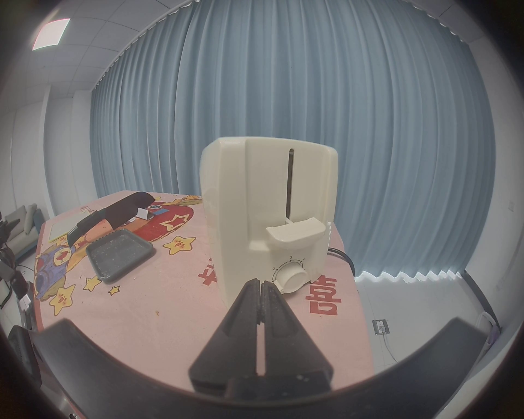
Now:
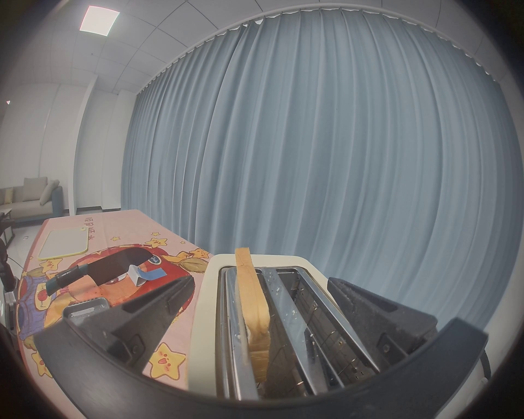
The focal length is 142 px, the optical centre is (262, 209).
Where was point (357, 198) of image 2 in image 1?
[317, 140]
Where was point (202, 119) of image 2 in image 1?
[166, 97]
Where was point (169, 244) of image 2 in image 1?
[164, 198]
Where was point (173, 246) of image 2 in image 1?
[168, 198]
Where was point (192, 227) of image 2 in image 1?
hidden
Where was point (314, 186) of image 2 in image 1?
[278, 135]
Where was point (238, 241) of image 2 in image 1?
hidden
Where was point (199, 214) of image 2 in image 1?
[181, 184]
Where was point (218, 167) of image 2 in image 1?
[190, 137]
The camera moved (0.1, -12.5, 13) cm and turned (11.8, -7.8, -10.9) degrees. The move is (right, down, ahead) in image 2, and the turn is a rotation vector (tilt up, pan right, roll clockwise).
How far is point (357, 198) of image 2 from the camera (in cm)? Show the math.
Match in image 1: (317, 140)
Lens distortion: too large to triangulate
Depth by eye: about 68.0 cm
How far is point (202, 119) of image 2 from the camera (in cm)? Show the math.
Match in image 1: (166, 97)
Lens distortion: too large to triangulate
Depth by eye: about 106.0 cm
